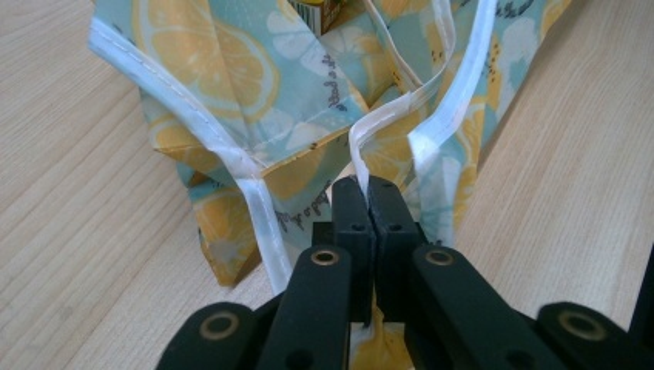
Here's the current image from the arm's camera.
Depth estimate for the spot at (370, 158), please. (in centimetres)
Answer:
11.7cm
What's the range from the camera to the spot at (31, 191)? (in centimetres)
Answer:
16.2cm
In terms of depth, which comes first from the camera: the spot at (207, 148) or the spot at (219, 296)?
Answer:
the spot at (207, 148)
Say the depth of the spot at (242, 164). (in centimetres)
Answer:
12.3cm
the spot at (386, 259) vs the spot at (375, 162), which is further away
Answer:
the spot at (375, 162)
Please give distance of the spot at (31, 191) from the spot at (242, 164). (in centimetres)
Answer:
12.0cm
